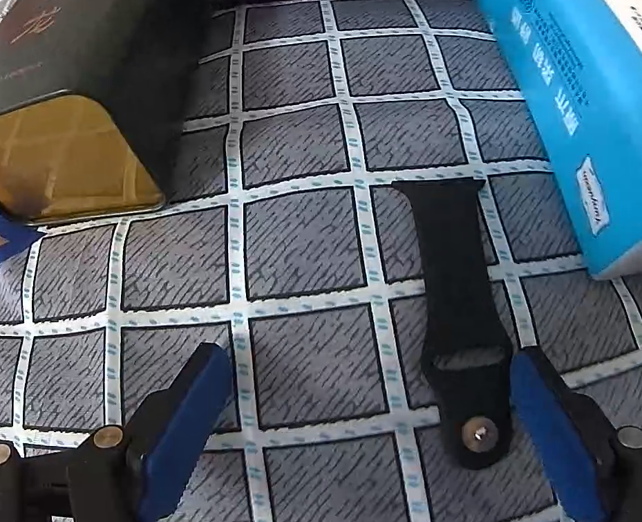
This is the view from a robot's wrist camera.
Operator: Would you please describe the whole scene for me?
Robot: A grey cloth with a white grid pattern covers the surface. A black strap with a round metal stud lies on it between a dark box with a golden panel on the left and a blue package on the right. Two black gripper fingers with blue pads reach in from the bottom of the view.
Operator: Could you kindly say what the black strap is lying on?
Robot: The grey checked cloth
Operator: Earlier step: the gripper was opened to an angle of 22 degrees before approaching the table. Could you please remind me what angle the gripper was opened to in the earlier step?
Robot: The gripper was opened to an angle of 22 degrees.
Operator: camera to the blue tissue pack near [619, 63] distance pls
In cm, please. Reply in plain English.
Robot: I'd estimate 9.0 cm.
Operator: Is the point at [201, 366] or is the black strap near [457, 284] the farther one from the camera? Reply in plain English.
Robot: The more distant is the black strap near [457, 284].
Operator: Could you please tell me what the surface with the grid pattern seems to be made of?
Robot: Woven fabric
